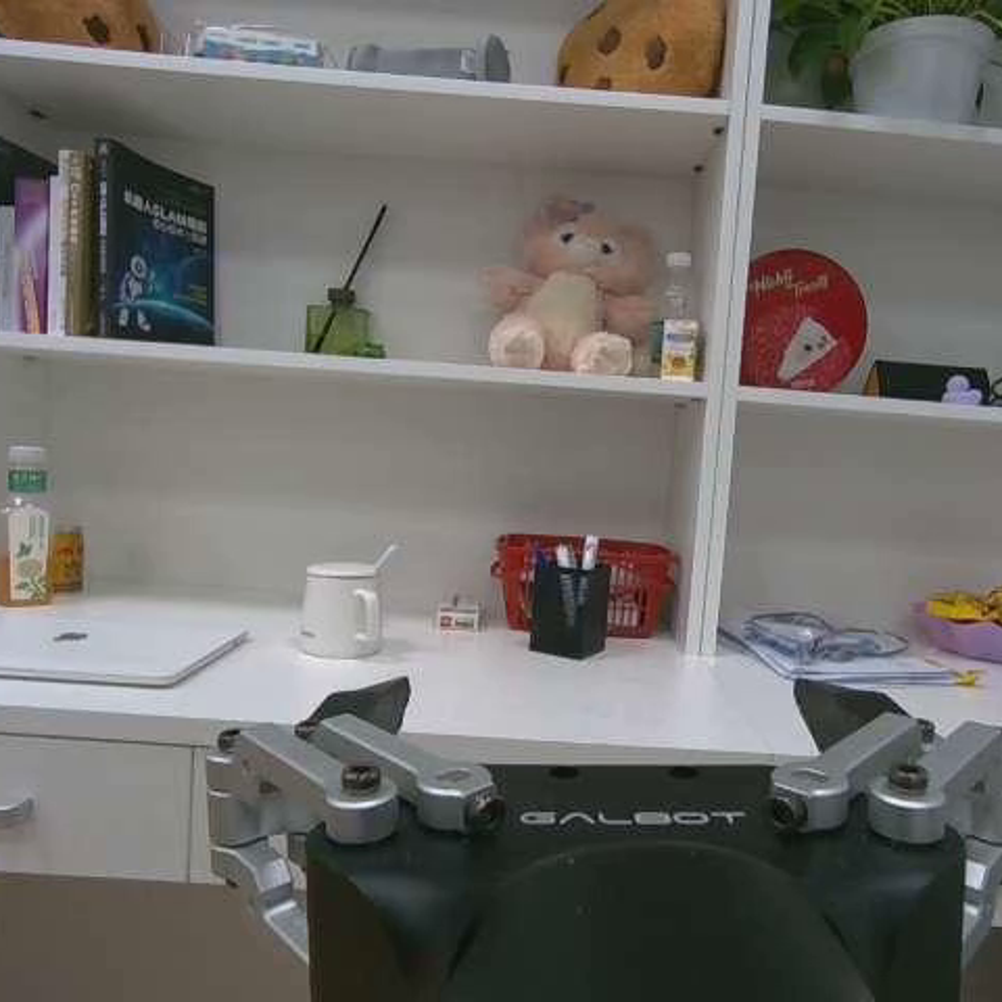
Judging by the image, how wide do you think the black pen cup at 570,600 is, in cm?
It's about 9.1 cm across.

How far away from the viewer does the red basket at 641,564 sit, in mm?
Roughly 1098 mm.

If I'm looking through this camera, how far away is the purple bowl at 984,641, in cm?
It's roughly 110.7 cm from the lens.

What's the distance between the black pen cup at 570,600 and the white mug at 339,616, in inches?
Estimated: 10.6 in.

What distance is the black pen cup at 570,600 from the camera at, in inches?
38.7 in.

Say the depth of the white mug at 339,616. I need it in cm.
I'd say 90.5 cm.

